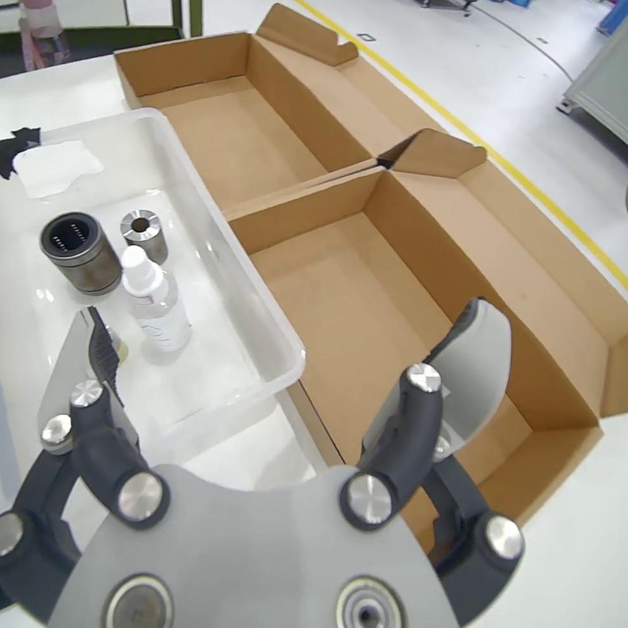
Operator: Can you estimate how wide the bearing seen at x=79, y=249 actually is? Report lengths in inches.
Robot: approx. 1.9 inches
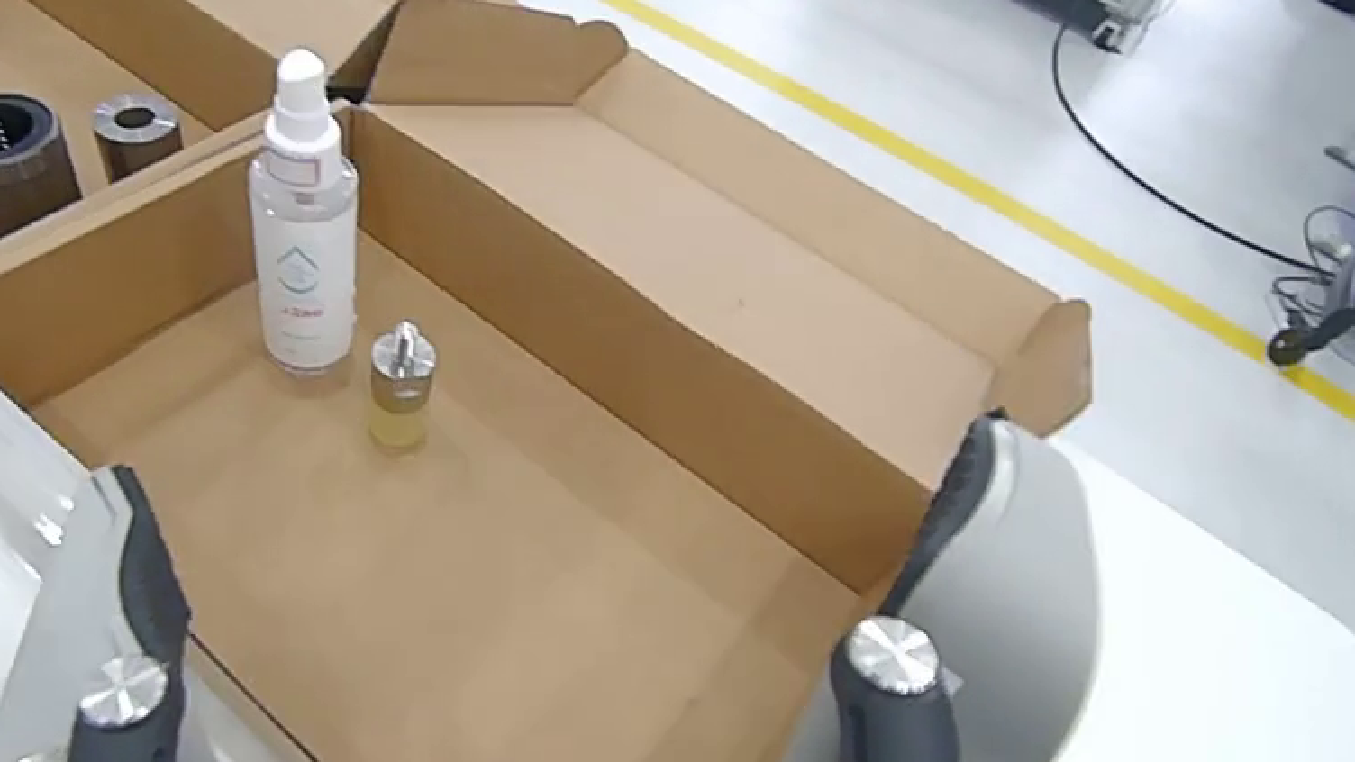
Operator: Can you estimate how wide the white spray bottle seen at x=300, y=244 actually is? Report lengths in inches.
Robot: approx. 1.6 inches
